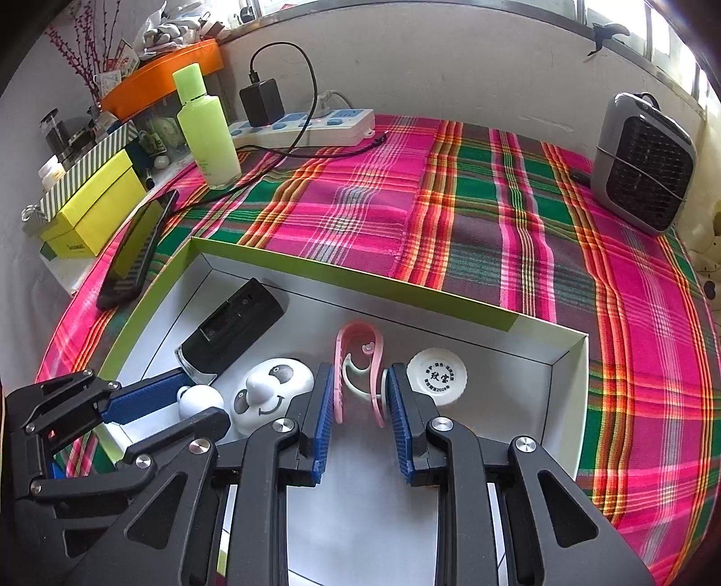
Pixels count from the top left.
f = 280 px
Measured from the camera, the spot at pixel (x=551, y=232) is 17 centimeters away.
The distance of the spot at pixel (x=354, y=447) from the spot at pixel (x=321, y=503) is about 3 centimeters.
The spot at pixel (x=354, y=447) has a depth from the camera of 11 centimeters.
